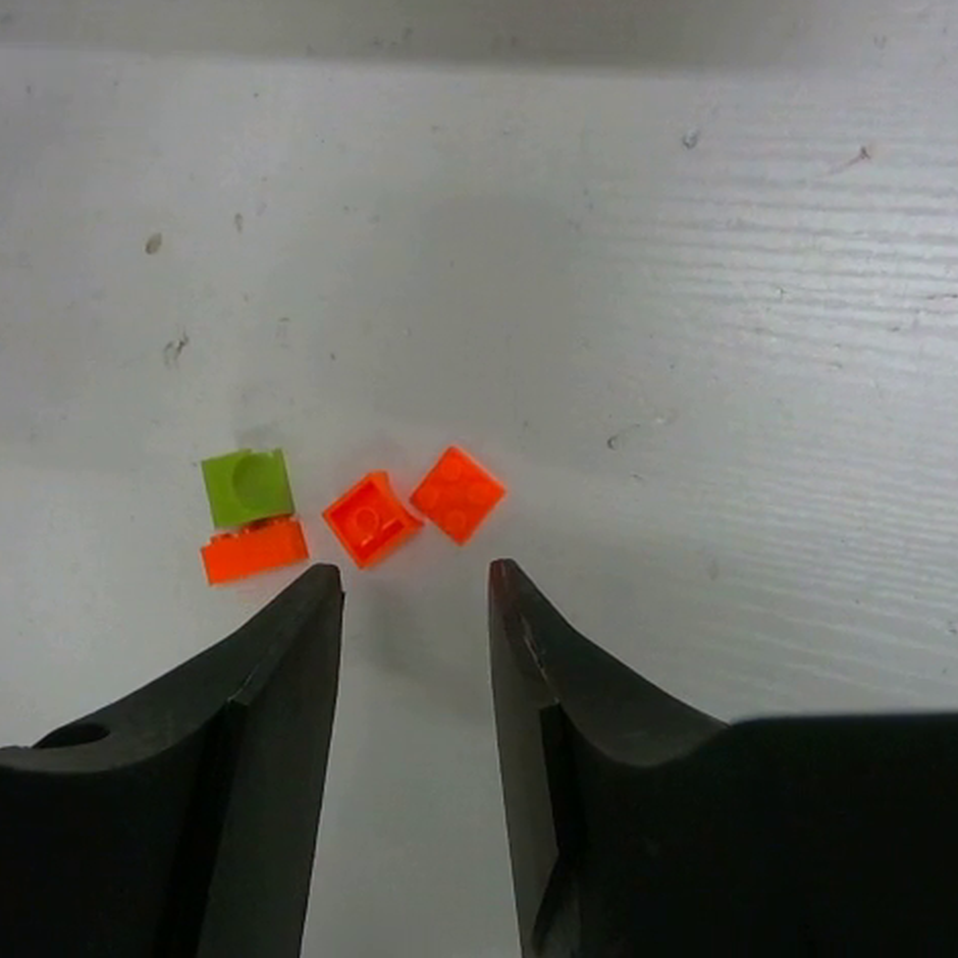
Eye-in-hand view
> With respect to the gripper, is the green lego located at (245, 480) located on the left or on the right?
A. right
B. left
B. left
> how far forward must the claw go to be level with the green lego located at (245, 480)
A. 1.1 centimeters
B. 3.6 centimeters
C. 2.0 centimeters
B. 3.6 centimeters
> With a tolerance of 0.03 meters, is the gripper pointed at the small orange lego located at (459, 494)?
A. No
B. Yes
B. Yes
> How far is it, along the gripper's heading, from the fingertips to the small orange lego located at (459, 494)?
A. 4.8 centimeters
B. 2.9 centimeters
B. 2.9 centimeters
